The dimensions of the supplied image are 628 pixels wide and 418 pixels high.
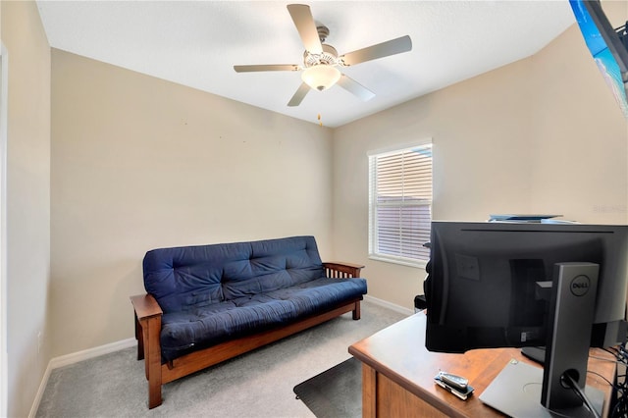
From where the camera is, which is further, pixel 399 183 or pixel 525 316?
pixel 399 183

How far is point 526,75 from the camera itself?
7.28ft

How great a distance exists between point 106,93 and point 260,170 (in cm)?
164

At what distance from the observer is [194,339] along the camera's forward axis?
69.2 inches

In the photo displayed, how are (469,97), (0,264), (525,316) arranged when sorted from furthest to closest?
1. (469,97)
2. (0,264)
3. (525,316)

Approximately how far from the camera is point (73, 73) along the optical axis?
219cm

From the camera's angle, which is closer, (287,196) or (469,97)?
(469,97)

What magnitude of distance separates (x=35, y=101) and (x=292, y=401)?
2617 millimetres

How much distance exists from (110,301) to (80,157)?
1.31m

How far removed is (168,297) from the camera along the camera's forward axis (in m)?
2.26

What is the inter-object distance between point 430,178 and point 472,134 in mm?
600

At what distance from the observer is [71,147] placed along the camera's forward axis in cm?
218

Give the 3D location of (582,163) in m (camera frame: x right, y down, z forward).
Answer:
(1.85, -0.31, 1.77)

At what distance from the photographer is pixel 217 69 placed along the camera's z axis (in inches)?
95.6

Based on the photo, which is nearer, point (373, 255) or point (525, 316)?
point (525, 316)

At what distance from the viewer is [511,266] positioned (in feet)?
2.46

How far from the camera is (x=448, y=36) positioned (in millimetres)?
1967

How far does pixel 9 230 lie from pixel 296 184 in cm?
278

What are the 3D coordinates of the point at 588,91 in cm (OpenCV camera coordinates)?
(182, -78, 171)

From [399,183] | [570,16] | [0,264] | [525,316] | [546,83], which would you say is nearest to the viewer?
[525,316]

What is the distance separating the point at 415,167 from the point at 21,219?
3.35 metres

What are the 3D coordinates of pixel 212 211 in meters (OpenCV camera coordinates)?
(-1.16, 0.03, 2.93)

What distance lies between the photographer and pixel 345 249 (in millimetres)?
3936
